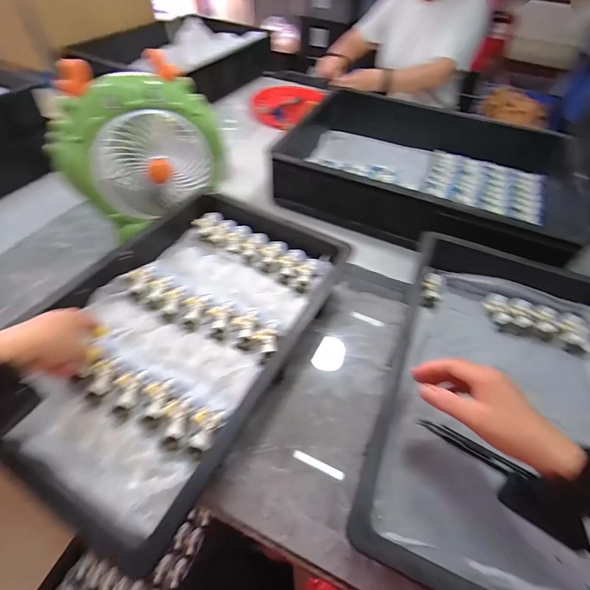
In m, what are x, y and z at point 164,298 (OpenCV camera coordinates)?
(-0.193, 0.004, 0.480)

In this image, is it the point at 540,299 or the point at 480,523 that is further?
the point at 540,299

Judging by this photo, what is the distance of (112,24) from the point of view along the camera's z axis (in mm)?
1037

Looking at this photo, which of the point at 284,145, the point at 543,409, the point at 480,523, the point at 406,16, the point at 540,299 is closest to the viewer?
the point at 480,523

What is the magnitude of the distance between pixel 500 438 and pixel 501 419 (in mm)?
17

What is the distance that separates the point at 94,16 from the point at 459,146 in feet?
3.92

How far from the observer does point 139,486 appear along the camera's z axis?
0.35 meters

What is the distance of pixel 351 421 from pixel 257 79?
1188mm

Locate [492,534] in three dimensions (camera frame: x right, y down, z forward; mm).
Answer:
(211, 254, 343)

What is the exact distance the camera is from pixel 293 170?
2.140 ft

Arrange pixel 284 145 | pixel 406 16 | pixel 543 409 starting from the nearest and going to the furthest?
pixel 543 409, pixel 284 145, pixel 406 16

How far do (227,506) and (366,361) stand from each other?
246 millimetres

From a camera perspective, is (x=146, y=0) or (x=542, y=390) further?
(x=146, y=0)

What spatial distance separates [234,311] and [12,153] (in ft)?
1.97

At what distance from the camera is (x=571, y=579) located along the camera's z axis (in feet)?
1.04

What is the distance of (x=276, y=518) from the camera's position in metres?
0.36

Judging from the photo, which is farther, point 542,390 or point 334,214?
point 334,214

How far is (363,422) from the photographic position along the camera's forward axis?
0.41 meters

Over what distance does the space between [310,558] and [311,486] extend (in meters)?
0.06

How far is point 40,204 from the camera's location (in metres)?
0.71

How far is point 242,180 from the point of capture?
2.541 feet

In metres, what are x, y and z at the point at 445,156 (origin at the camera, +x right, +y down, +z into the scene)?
(0.383, -0.352, 0.782)

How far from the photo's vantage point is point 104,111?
450mm
